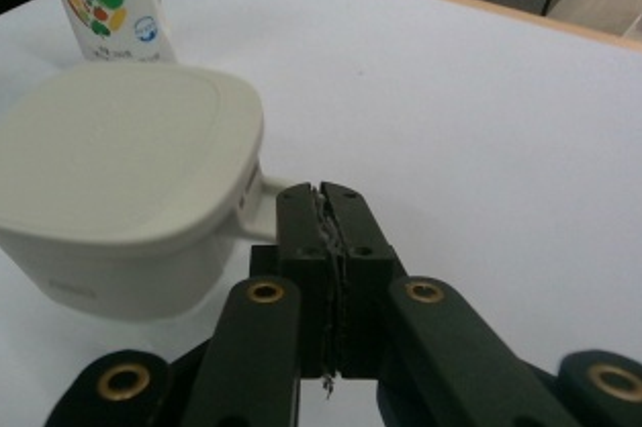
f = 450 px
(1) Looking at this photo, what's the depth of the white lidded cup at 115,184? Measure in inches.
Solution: roughly 4.9 inches
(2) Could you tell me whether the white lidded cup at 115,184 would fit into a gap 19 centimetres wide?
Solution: yes
